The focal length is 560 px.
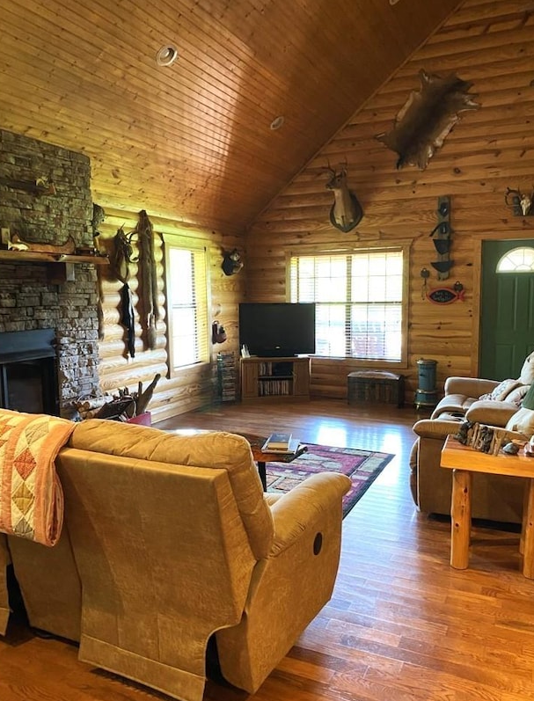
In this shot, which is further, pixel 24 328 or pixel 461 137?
pixel 461 137

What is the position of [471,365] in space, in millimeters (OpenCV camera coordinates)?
(2539, 186, 6903)

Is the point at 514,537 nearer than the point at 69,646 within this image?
No

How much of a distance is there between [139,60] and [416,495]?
386 centimetres

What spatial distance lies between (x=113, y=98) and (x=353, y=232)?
3775 mm

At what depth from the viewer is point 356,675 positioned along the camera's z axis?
7.30 feet

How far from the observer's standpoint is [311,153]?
7.37 metres

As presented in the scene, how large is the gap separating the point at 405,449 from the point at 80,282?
11.2ft

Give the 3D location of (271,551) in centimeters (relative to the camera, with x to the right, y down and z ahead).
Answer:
(2, 73, 203)

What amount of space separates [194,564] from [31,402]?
3458 mm

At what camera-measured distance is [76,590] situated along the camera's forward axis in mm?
2281

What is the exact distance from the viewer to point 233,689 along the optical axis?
7.12 feet

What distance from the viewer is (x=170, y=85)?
15.8 ft

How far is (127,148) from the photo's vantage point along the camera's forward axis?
206 inches

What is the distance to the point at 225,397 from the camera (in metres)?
7.48

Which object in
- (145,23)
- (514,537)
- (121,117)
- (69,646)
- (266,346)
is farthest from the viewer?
(266,346)

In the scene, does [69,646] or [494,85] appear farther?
[494,85]

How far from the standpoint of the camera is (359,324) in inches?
300

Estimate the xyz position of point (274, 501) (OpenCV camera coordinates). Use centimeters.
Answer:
(4, 69, 255)

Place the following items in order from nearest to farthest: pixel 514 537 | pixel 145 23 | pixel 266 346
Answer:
pixel 514 537, pixel 145 23, pixel 266 346

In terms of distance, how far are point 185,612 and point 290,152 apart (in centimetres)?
610

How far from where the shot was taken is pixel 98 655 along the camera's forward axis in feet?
7.31

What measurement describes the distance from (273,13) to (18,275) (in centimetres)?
305
